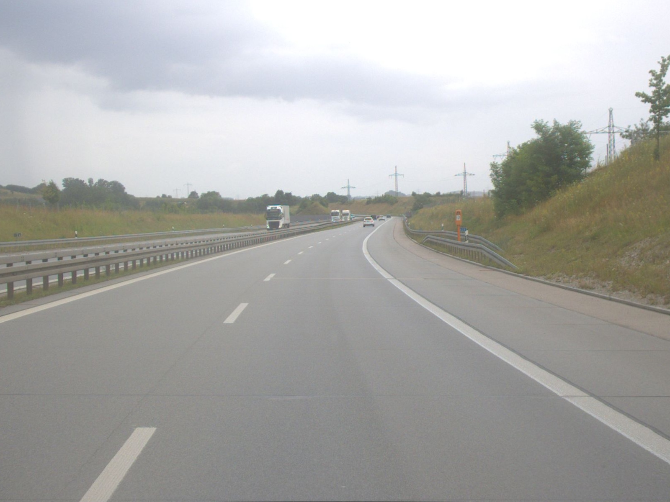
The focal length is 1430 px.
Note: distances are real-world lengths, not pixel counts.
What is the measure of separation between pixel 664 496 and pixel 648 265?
28381 mm

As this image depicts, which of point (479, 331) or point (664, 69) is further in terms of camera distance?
point (664, 69)

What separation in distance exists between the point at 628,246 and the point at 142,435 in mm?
33878

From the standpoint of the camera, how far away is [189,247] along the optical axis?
60415 millimetres

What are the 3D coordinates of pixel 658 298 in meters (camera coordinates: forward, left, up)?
(28.44, -6.40, -0.94)

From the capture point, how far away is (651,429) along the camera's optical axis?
10938 millimetres

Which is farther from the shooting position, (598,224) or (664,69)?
(664,69)

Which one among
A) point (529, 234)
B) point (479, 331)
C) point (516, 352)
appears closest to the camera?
point (516, 352)

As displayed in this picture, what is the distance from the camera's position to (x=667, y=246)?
37.3m

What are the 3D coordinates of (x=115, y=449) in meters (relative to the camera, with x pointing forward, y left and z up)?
(9.77, 1.49, -1.34)

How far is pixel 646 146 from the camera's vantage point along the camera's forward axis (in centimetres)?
7917

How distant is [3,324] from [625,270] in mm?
19741

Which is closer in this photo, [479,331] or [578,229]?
[479,331]

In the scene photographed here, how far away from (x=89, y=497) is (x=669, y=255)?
29.2 m

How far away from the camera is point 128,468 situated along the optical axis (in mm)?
9032

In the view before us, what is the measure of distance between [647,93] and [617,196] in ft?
19.6

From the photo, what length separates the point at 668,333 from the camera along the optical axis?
2093cm

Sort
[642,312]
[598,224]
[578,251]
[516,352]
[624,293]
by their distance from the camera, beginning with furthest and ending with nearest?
[598,224] > [578,251] > [624,293] > [642,312] > [516,352]

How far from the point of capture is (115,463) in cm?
910

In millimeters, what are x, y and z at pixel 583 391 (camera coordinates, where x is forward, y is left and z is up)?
(13453, -2324, -1312)

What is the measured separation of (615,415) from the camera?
11.7 meters

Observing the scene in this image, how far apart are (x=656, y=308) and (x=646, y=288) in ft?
13.6

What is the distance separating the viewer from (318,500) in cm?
807
